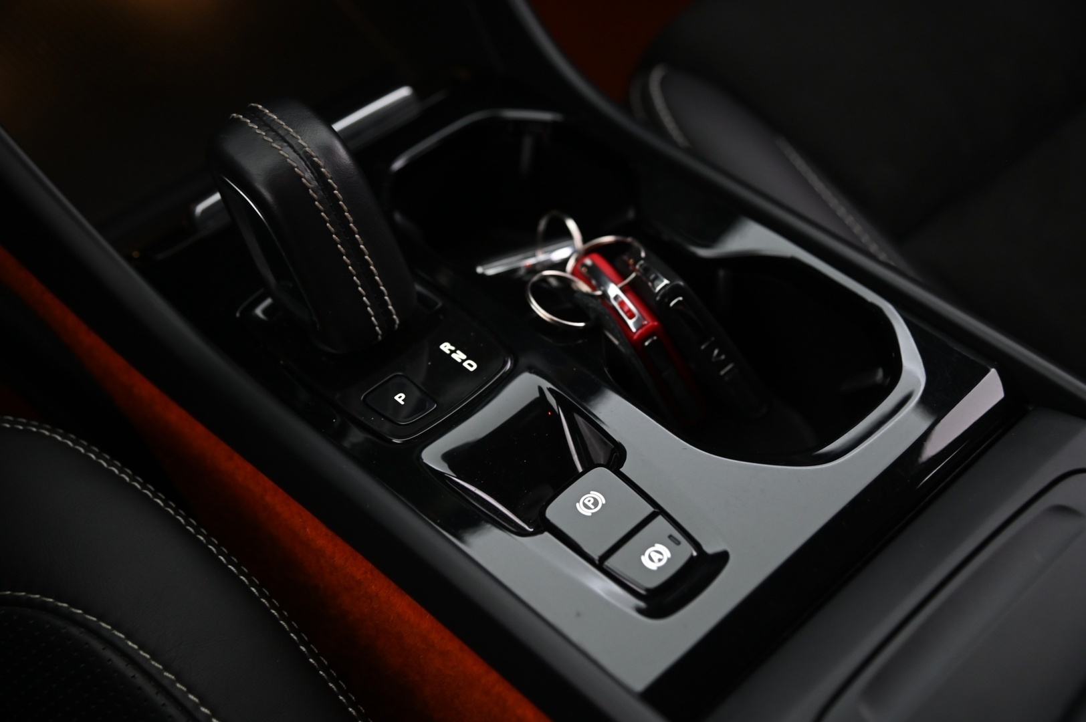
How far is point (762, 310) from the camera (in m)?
0.525
